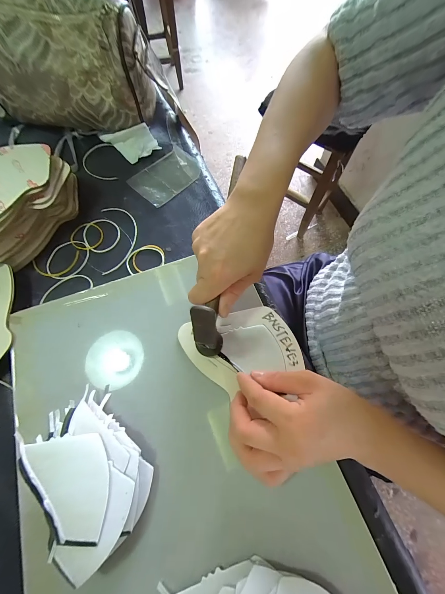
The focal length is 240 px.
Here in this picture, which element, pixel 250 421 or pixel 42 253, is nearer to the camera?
pixel 250 421

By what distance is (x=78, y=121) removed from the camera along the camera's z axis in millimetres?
380

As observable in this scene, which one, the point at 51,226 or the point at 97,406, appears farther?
the point at 51,226

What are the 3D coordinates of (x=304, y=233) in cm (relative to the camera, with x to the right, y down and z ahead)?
(42.1, -32.6, 120.8)

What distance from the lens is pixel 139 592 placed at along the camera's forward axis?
0.196 meters

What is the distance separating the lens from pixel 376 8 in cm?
19.0

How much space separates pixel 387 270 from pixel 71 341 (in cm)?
32.0

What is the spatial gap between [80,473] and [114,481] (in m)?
0.029

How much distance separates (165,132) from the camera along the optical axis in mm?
423

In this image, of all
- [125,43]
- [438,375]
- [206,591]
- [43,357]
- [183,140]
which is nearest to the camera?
[438,375]

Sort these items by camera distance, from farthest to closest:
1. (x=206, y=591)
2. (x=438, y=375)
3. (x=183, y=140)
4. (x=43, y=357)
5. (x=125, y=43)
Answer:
(x=183, y=140) > (x=125, y=43) > (x=43, y=357) > (x=206, y=591) > (x=438, y=375)

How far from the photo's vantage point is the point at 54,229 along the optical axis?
34.1 centimetres

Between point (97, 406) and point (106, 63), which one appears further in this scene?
point (106, 63)

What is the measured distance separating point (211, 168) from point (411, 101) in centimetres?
139.8

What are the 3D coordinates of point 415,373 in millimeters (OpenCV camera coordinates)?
(135, 54, 167)

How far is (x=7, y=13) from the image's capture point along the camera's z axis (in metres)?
0.304

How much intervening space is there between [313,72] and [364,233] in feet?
0.587

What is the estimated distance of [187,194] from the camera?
37.6 cm

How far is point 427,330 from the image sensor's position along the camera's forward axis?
159mm

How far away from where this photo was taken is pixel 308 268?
1.415 ft

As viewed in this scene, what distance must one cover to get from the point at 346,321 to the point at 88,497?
0.299 metres

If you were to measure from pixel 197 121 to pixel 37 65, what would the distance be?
161.0 centimetres

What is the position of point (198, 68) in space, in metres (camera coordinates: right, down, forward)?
(-0.211, -1.978, 2.048)
